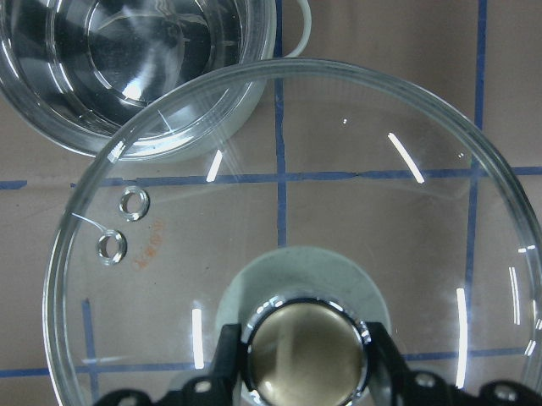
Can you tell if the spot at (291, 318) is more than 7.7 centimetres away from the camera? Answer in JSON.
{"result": true}
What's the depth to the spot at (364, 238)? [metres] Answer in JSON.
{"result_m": 0.483}
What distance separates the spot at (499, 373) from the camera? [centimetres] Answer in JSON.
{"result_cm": 51.5}
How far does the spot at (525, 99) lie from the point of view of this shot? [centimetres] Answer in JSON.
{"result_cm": 46.5}
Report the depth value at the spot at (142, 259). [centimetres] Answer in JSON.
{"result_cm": 47.7}
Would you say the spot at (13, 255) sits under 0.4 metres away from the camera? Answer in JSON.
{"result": false}
